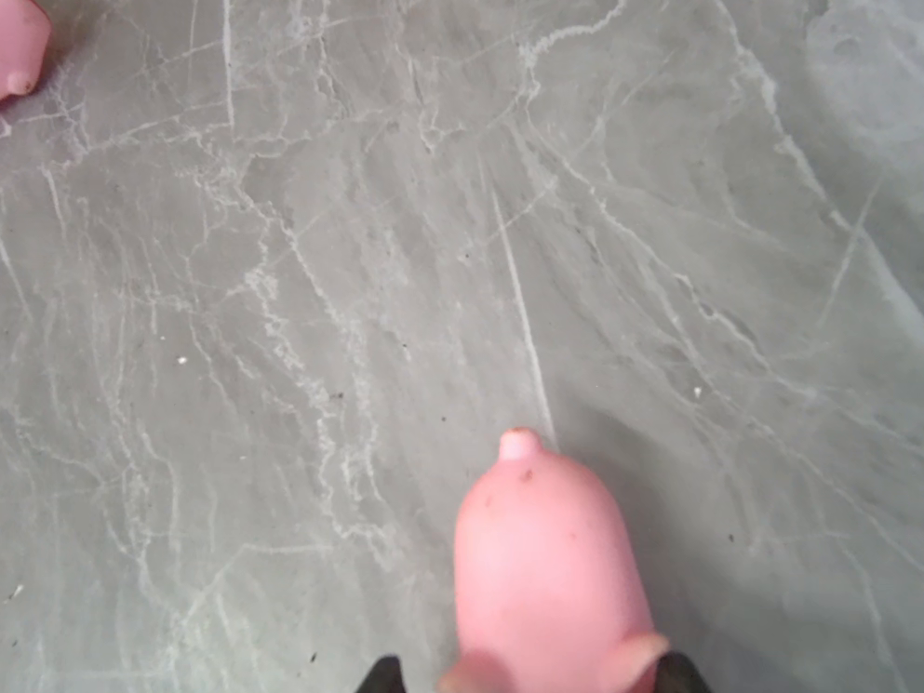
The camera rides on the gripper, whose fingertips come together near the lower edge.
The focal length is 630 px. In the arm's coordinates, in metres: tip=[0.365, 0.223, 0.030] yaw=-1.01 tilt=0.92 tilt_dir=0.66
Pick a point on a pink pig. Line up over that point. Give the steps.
Pink pig: at (542, 579)
Spot straight below the gripper: (521, 684)
Error right in the picture ≈ 0.004 m
Error up in the picture ≈ 0.013 m
Picture right, in the arm's axes = (cos(yaw), sin(yaw)) = (cos(-1.01), sin(-1.01)) = (0.532, -0.847)
Picture up, in the arm's axes = (-sin(yaw), cos(yaw)) = (0.847, 0.532)
Move = error right × picture right + error up × picture up = 0.004 × (0.532, -0.847) + 0.013 × (0.847, 0.532) = (0.013, 0.004) m
New position = tip + move = (0.365, 0.223) + (0.013, 0.004) = (0.378, 0.227) m
Length of the move = √(0.013² + 0.004²) = 0.014 m
Already lined up (within 0.02 m)? 0.014 < 0.02, so yes
